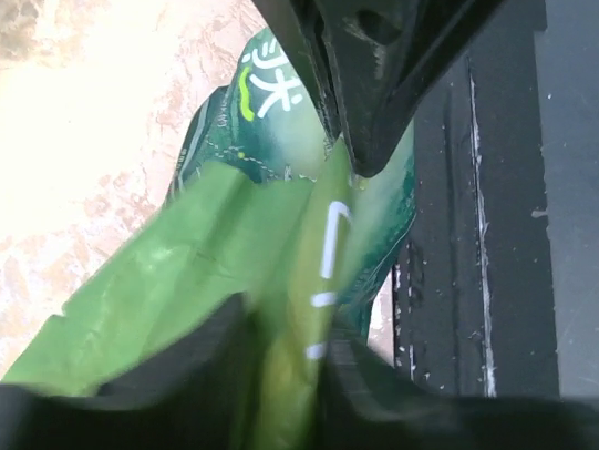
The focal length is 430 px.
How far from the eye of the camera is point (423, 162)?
31.5 cm

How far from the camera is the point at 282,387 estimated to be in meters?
0.10

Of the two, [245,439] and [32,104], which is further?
[32,104]

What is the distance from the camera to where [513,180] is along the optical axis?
309 mm

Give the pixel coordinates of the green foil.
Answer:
[220, 222]

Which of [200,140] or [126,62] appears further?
[126,62]

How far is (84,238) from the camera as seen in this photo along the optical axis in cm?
30.4

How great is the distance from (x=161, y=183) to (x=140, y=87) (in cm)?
7.7

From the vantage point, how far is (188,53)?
0.33m

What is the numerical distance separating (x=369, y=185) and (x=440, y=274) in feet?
0.57

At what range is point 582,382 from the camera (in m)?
0.28

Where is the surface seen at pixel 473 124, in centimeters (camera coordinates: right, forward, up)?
(12.8, 31.8, 7.4)

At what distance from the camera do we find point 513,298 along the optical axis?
0.29 m

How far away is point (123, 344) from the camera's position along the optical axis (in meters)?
0.14

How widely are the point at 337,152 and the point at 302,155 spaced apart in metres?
0.05

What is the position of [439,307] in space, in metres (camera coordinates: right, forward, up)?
(0.097, 0.296, -0.057)

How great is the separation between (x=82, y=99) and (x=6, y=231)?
0.11 meters
